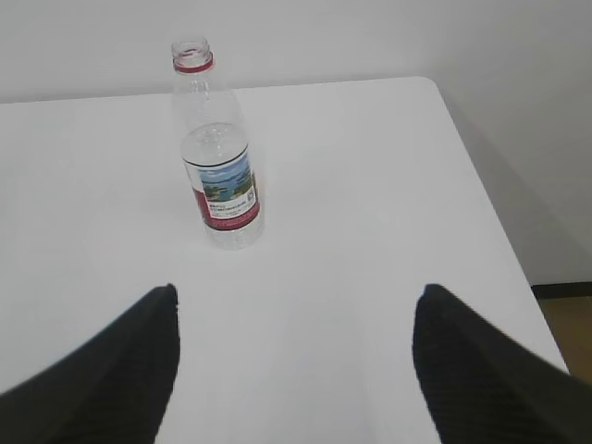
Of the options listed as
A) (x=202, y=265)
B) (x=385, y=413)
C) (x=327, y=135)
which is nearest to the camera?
(x=385, y=413)

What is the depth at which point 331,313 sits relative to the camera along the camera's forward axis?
436 mm

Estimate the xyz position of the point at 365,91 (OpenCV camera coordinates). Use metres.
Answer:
(0.102, -0.172, 0.687)

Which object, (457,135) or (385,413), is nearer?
(385,413)

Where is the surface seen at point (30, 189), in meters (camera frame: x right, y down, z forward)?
(-0.331, -0.020, 0.567)

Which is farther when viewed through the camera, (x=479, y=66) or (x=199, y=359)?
(x=479, y=66)

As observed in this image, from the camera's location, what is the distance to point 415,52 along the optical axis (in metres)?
0.687

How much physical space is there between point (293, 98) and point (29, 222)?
1.265ft

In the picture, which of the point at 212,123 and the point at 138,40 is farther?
the point at 138,40

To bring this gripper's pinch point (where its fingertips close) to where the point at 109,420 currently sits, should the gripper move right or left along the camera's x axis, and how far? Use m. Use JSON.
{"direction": "left", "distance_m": 0.031}

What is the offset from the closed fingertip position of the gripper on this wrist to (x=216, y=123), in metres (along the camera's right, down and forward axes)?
(-0.067, -0.094, 0.262)

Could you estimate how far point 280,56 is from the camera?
0.690 meters

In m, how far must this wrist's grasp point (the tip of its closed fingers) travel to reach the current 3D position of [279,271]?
0.353

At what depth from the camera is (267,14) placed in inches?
25.06

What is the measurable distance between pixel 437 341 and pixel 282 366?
0.322 metres

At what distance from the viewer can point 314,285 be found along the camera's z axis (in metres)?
0.458

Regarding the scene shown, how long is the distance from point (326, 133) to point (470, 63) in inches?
10.50

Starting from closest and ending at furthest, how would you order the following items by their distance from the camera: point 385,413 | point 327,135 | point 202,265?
point 385,413, point 202,265, point 327,135

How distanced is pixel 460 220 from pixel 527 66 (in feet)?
1.156

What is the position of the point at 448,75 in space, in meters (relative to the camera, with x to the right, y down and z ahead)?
(0.236, -0.204, 0.717)

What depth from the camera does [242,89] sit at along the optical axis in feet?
2.307

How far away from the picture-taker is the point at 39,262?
1.608 ft

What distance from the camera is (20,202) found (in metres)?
0.553

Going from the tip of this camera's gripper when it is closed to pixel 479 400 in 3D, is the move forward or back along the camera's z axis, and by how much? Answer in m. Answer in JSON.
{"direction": "back", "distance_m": 0.038}

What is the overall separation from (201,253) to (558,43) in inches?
23.71

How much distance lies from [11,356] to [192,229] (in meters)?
0.204

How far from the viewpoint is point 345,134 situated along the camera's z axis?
2.034 feet
